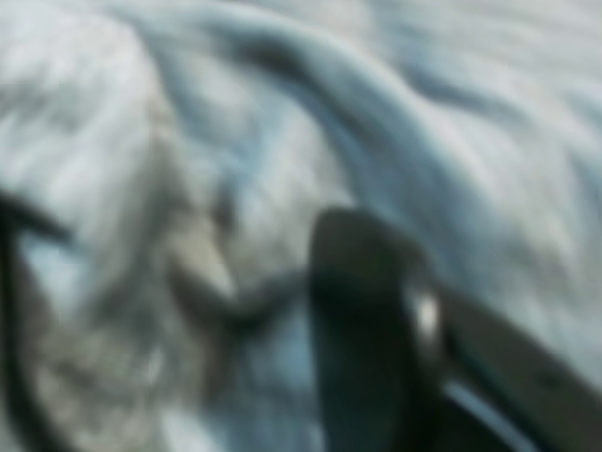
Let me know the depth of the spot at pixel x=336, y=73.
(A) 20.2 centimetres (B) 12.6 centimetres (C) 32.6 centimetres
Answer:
(B) 12.6 centimetres
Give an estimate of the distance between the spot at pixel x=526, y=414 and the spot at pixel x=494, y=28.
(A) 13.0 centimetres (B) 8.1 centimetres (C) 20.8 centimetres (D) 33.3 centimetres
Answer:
(B) 8.1 centimetres
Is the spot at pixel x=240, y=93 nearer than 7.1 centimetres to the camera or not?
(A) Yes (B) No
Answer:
(B) No
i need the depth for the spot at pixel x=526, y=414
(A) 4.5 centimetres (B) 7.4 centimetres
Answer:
(B) 7.4 centimetres
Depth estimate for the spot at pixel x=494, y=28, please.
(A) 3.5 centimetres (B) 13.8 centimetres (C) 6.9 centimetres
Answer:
(B) 13.8 centimetres
